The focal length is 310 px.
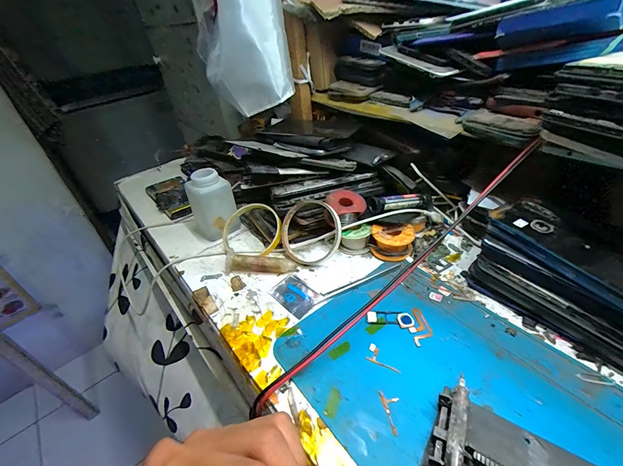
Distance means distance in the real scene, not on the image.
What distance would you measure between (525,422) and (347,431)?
0.136 m

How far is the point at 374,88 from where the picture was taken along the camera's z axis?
44.8 centimetres

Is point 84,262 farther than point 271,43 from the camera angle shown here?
Yes

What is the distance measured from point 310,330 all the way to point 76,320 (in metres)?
1.587

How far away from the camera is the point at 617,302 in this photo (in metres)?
0.235

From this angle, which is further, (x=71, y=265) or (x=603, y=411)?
(x=71, y=265)

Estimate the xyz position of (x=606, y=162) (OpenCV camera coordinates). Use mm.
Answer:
(237, -57, 245)

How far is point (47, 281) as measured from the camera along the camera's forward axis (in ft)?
4.348

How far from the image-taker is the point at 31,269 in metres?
1.277

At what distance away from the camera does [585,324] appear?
0.261 meters

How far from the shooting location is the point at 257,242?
45.4cm

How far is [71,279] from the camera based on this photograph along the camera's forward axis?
1.367 m

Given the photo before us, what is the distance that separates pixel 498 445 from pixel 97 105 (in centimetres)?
252.9

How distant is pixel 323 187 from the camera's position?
431 millimetres

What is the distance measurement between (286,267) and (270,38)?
30.3 cm

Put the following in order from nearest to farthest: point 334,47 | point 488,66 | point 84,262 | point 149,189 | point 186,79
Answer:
1. point 488,66
2. point 334,47
3. point 149,189
4. point 186,79
5. point 84,262

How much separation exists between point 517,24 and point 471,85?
0.238 feet

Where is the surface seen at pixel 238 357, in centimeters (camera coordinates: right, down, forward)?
(-7.2, 12.2, 30.1)

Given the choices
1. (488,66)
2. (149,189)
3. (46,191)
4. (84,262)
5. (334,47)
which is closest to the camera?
(488,66)

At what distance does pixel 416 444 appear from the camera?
22.9 centimetres

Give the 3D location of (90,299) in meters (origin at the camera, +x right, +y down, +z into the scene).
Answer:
(-1.041, 0.311, 1.438)

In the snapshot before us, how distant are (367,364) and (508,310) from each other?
0.164 meters

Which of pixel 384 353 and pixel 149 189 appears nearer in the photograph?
pixel 384 353
